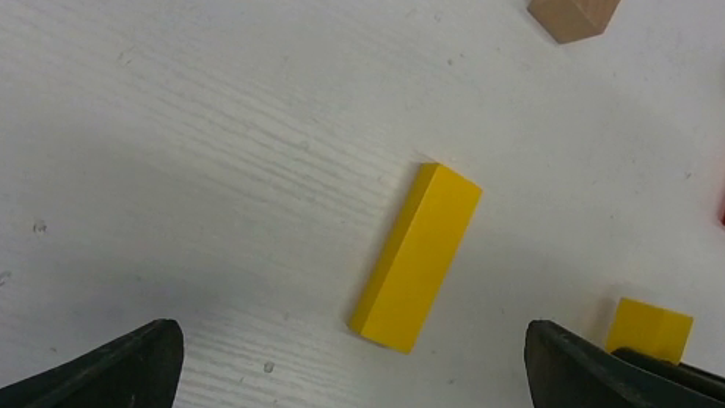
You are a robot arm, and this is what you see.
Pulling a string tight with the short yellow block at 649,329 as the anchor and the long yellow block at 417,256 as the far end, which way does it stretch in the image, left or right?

left

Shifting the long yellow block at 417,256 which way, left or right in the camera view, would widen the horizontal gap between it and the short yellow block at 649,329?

left

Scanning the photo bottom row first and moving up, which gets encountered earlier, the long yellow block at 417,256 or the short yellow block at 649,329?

the short yellow block

